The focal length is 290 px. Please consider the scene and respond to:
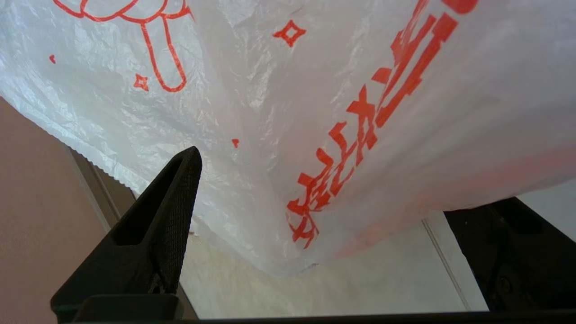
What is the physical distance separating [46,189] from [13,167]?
36 mm

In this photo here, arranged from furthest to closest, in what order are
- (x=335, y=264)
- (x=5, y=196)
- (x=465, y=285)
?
(x=5, y=196), (x=335, y=264), (x=465, y=285)

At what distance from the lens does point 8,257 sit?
269 mm

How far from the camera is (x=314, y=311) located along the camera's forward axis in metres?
0.259

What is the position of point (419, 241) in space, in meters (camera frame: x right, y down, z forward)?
(0.088, 0.050, 0.195)

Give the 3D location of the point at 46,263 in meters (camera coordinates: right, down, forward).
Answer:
(-0.241, 0.096, 0.286)

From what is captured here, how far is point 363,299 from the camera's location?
0.756 ft

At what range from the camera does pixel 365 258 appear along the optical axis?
0.219 metres

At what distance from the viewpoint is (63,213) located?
313 millimetres

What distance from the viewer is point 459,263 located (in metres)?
0.188

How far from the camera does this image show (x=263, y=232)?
0.552 ft

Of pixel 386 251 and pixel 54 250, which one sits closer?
pixel 386 251

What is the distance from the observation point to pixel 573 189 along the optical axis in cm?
15.3

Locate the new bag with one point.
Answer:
[288,113]

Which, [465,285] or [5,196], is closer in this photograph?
[465,285]

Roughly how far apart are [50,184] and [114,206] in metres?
0.067

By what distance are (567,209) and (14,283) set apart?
42.5cm

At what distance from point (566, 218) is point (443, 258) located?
0.224ft
